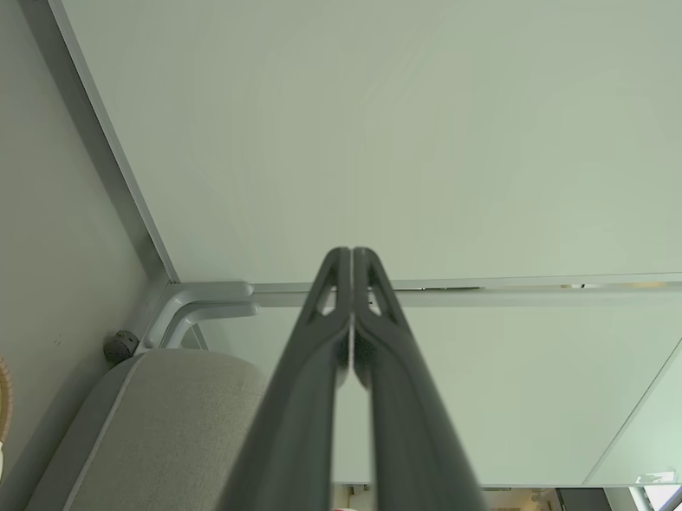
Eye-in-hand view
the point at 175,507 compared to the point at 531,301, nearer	the point at 175,507
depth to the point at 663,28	21.7 inches
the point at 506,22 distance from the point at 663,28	8.5 inches
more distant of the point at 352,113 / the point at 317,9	the point at 352,113
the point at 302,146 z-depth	27.7 inches
